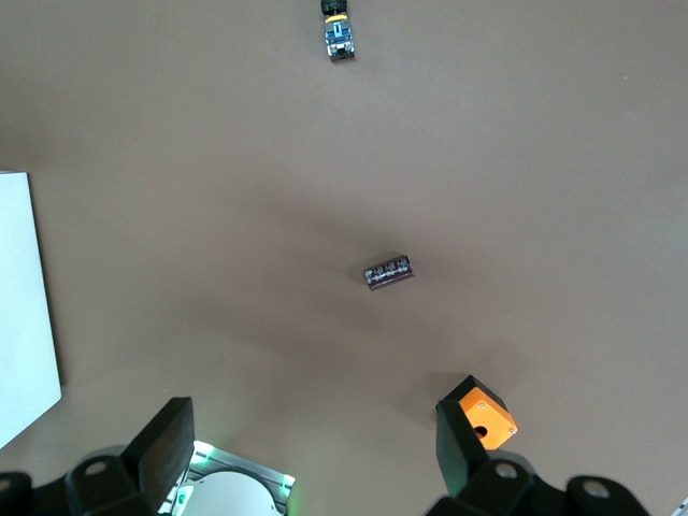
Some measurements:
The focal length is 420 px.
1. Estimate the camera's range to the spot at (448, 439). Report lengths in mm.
130 mm
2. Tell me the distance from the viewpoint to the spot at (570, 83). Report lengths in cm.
49.4 cm
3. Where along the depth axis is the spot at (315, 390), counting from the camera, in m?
0.632 m
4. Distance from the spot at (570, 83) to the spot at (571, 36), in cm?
5.2 cm
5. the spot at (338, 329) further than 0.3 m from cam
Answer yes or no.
Yes
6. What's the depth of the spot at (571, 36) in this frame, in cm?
48.0 cm
